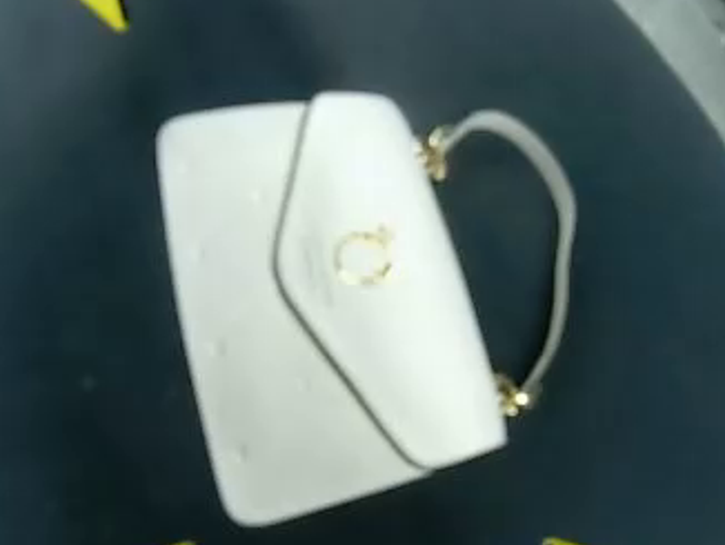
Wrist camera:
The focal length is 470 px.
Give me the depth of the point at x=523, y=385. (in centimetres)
25.5 centimetres.
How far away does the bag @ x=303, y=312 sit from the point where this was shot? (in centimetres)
Depth: 19.5 centimetres.
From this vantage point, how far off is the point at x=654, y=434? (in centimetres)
Somewhere near 25.6 centimetres.
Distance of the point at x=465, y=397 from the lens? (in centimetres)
About 19.5 centimetres.
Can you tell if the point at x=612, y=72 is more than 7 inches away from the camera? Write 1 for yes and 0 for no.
1
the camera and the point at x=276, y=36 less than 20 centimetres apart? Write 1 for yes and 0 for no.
0
